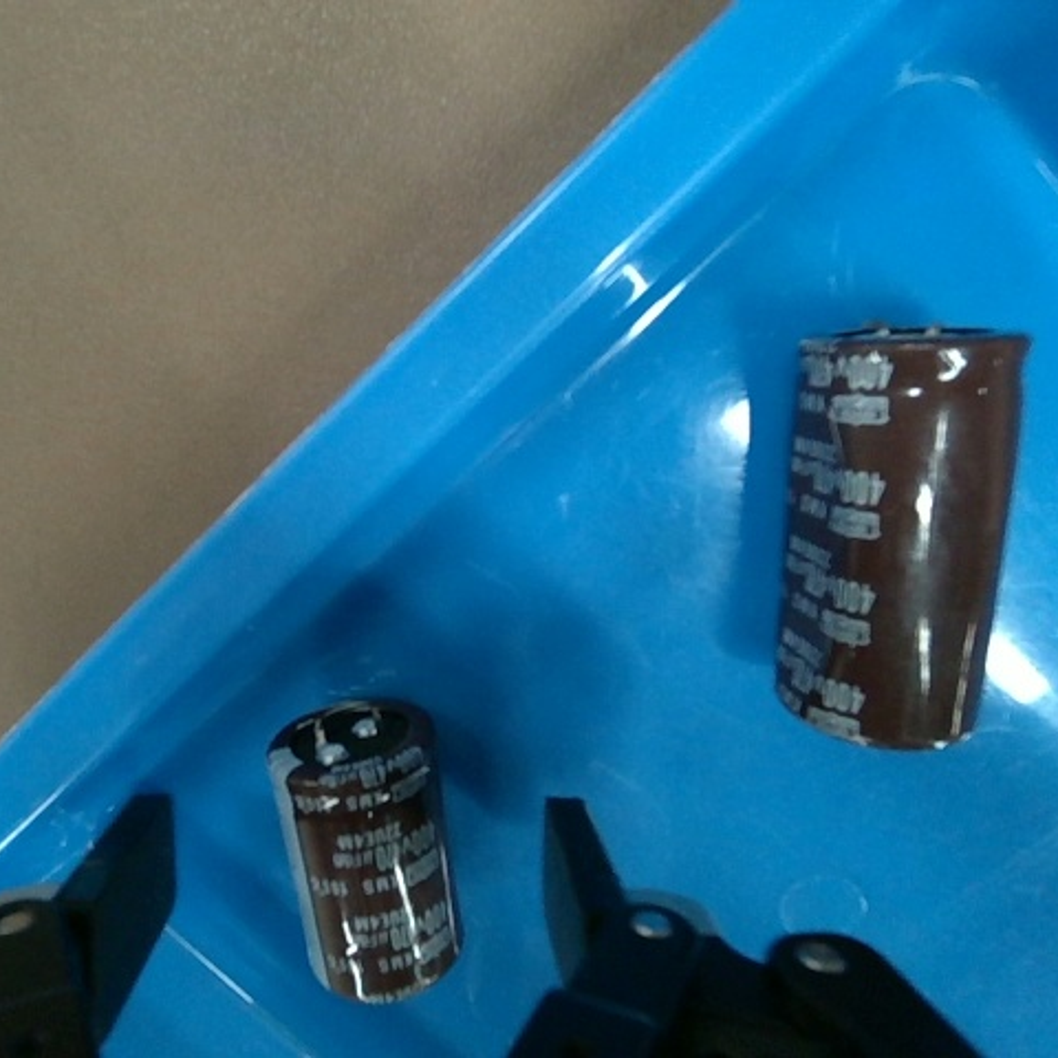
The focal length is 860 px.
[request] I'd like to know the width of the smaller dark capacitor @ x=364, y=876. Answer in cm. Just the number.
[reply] 2.7
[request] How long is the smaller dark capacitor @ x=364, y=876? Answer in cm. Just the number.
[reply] 5.3
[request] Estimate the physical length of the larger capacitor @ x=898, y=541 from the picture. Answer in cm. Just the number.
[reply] 6.2
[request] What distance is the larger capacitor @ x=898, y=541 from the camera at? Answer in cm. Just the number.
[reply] 12.1
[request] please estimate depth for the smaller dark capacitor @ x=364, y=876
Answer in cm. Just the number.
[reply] 14.6
